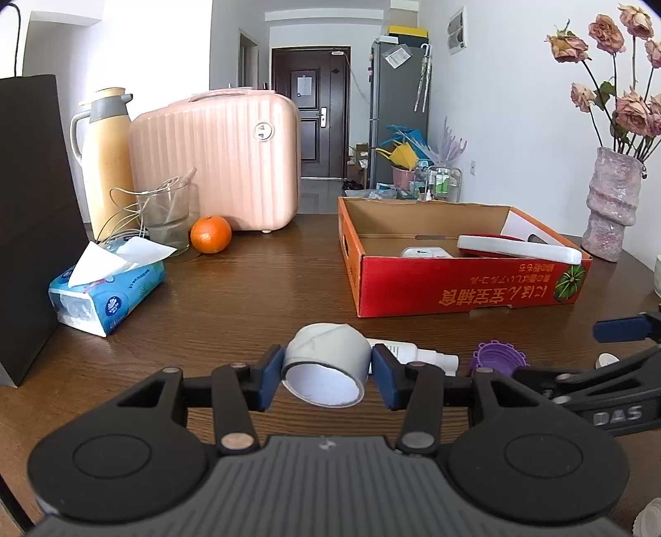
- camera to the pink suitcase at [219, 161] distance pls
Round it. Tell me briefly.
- 18 in, roughly.
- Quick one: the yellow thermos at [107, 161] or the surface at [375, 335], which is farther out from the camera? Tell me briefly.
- I think the yellow thermos at [107, 161].
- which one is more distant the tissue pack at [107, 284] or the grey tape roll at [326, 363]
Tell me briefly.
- That would be the tissue pack.
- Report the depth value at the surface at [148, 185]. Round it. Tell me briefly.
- 18 in.
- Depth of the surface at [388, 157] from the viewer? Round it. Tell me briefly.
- Looks like 103 in.
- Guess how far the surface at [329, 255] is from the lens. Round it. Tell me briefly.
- Estimated at 18 in.
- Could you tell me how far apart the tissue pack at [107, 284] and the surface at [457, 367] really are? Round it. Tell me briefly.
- Looks like 14 in.
